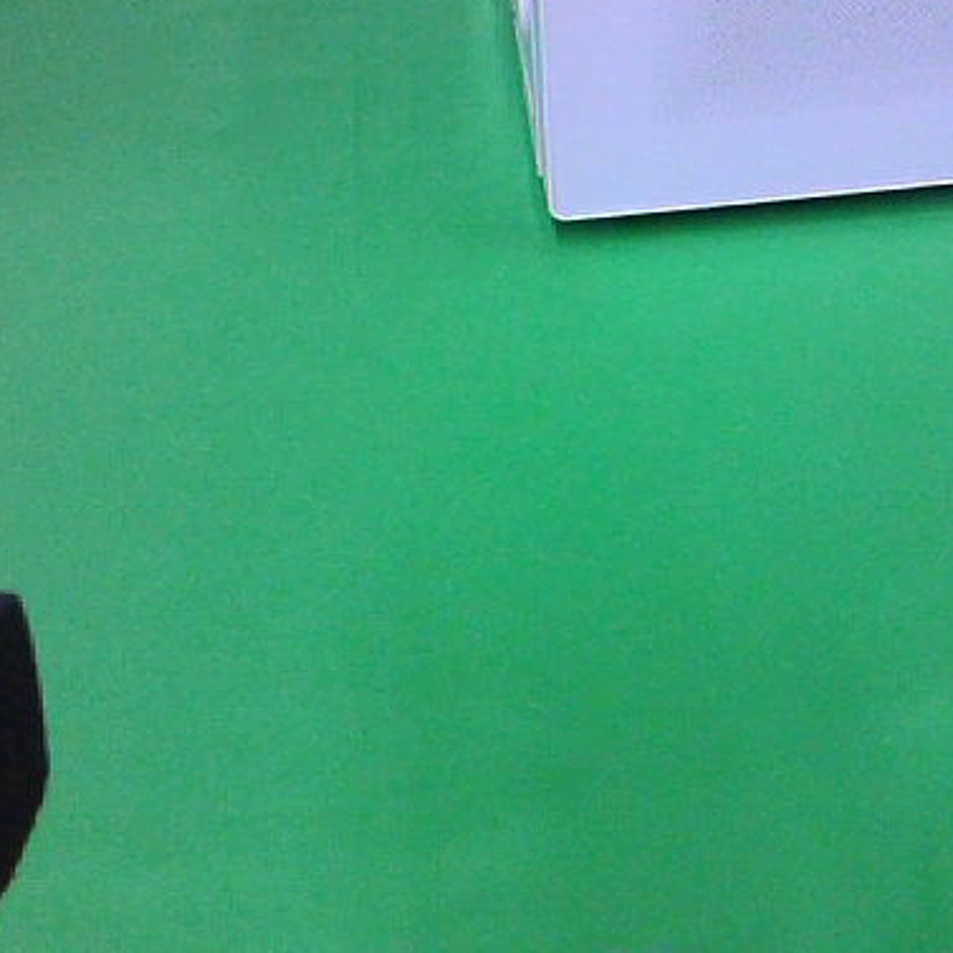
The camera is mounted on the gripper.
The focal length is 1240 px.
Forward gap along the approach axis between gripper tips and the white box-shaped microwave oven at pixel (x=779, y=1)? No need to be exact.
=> approximately 41 centimetres
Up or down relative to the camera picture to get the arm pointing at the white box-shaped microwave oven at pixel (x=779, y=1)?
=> up
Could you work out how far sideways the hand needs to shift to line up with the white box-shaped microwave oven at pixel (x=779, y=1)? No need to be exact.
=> right 10 centimetres
